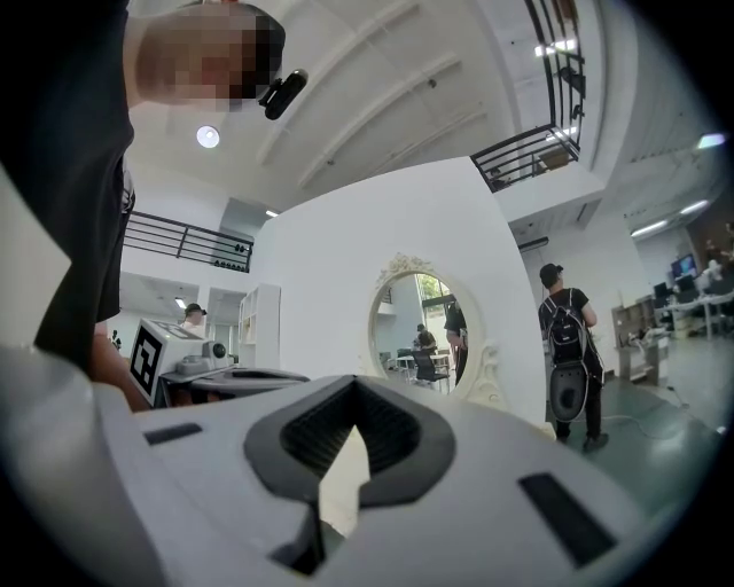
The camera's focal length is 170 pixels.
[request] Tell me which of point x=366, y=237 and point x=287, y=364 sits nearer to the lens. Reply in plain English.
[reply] Point x=366, y=237 is nearer the lens.
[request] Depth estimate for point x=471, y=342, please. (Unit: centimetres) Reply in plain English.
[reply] Its depth is about 55 centimeters.
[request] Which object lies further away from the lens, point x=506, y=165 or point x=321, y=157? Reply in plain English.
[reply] Point x=321, y=157 lies farther out.
